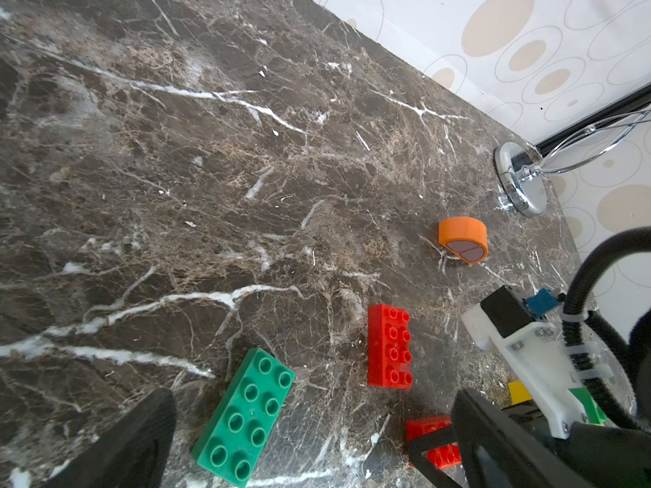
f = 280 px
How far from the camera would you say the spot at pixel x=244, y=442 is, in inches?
The spot at pixel x=244, y=442 sits about 6.1 inches away.

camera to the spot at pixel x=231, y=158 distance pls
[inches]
I'd estimate 9.1 inches.

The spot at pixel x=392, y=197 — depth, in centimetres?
33.7 centimetres or so.

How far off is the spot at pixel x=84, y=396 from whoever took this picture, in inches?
About 5.4 inches from the camera.

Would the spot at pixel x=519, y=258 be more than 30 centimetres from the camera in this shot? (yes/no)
yes

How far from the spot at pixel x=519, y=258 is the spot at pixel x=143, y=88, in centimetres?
I'd say 55.1 centimetres.

